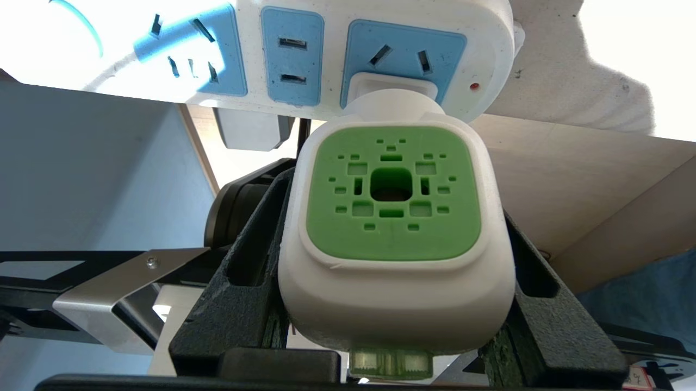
[request] Could you estimate how far the point at (677,210) is from the camera?
[reply] 1289 mm
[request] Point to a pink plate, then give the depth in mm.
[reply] not visible
[request] Distance of the power strip at pixel (327,32) relative to the point at (530,69)?
[reply] 83 mm
[request] How far would I have to move to get from the point at (40,138) to the point at (676,120) in a straight line?
[reply] 1358 mm
